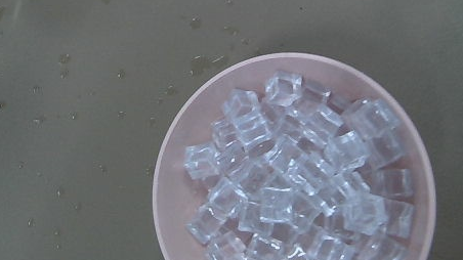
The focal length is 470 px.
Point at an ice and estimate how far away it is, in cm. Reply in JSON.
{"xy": [285, 85], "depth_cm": 36.6}
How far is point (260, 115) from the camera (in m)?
0.37
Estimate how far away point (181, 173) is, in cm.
37.8
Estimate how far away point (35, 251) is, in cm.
50.9
